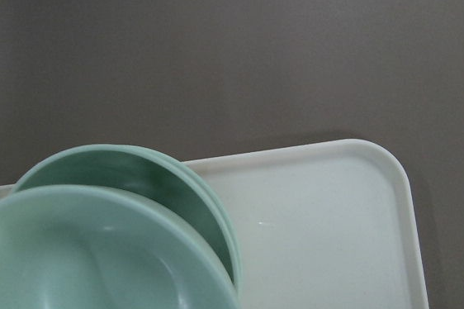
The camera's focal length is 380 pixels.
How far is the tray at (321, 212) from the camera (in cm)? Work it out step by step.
Actual size ≈ 11.3 cm
Edge pixels: (241, 261), (417, 236)
Apparent size = √((417 − 241)² + (261 − 236)²) = 178 px
Depth = focal length × actual size ÷ apparent size = 380 × 11.3 ÷ 178 = 24.1 cm
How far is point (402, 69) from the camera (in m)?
0.249
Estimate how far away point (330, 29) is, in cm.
25.7
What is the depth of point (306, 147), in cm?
25.2
